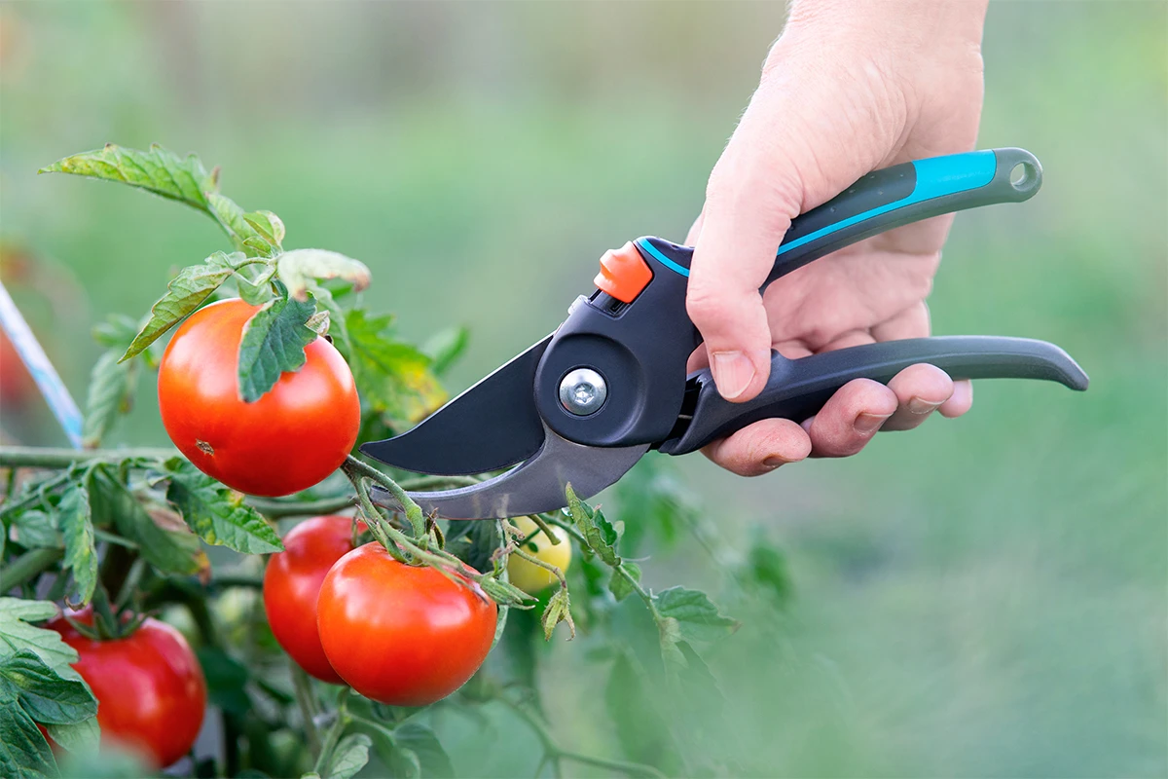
[request] How far apart are the pruning shears at (653, 341) and the small green tomato at (539, 552) in real space, point to point (centimetres)? Just the number.
[reply] 7.5
[request] How far is the small green tomato at (539, 552) from where the picture was taken (centimetres)? Just the number.
[reply] 49.6
[request] Which is further into the scene, the curved cutting blade at (530, 481) or the ripe red tomato at (258, 426)?
[reply] curved cutting blade
[request] Find the distance between the gray handle grip at (864, 363) and the ripe red tomato at (258, 426). Use centimetres. Just the number.
[reply] 19.8
[request] Estimate the real-world distance between the spot at (762, 195) and the curved cutting blade at (530, 481). Use centimetres. Just the number.
[reply] 11.2
